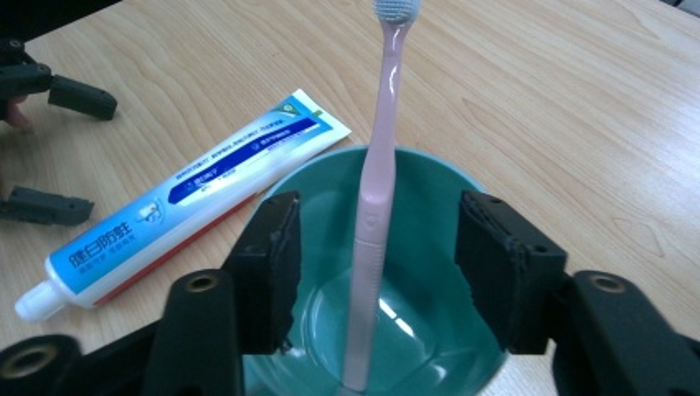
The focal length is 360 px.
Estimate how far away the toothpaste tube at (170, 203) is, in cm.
21.0
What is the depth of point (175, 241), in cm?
20.8
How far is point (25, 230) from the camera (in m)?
0.240
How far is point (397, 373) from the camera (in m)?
0.177
